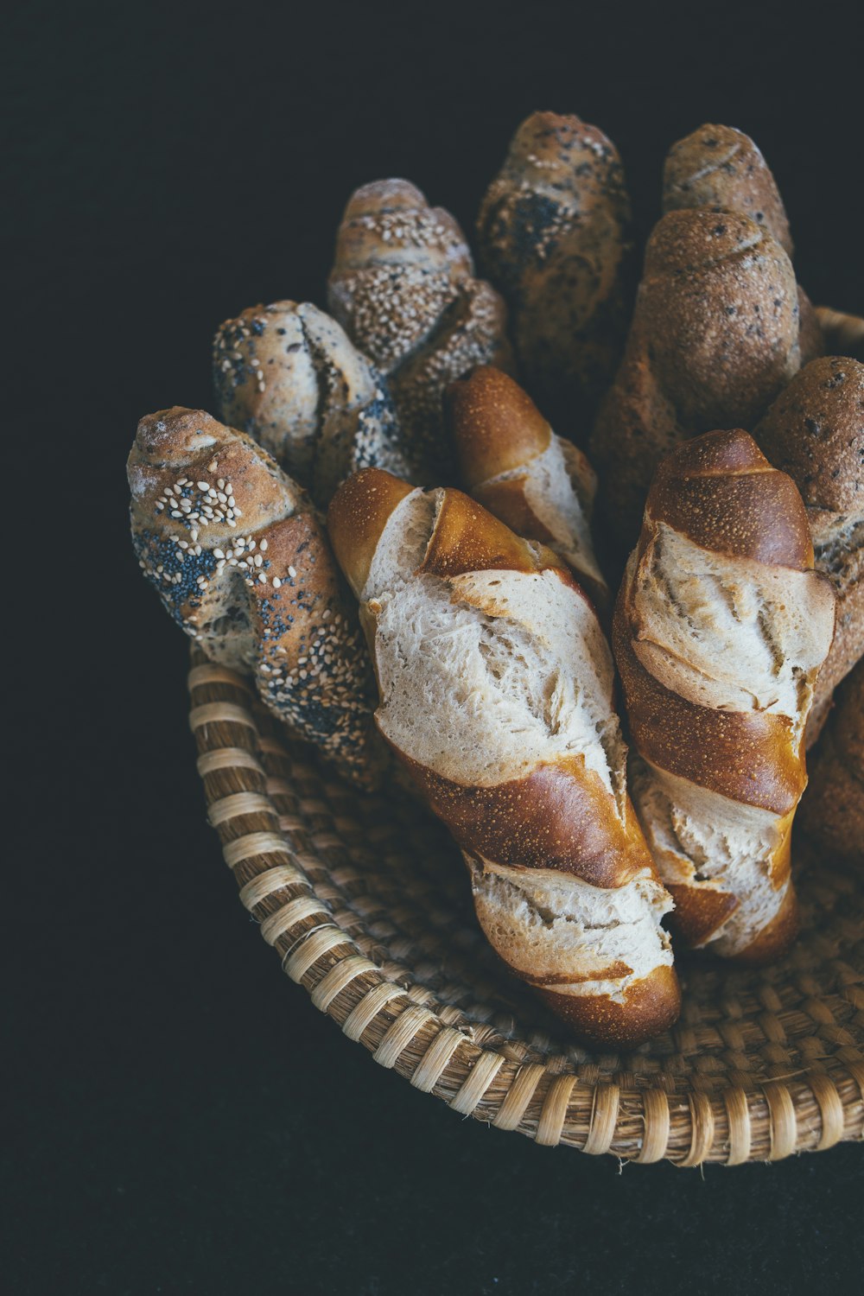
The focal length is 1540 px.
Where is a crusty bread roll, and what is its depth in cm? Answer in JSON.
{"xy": [514, 746], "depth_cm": 39.9}
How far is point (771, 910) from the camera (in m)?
0.436
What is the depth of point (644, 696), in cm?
40.6
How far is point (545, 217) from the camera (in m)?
0.495
